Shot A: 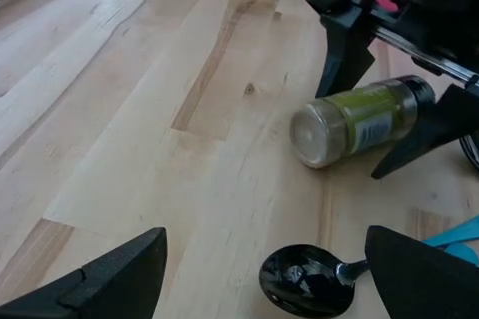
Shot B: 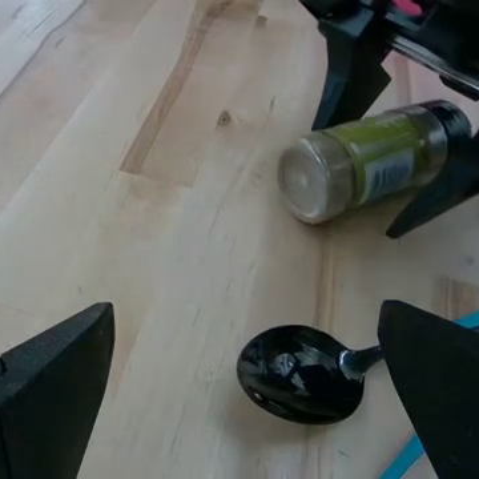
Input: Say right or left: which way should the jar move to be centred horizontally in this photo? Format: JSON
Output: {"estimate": "left"}
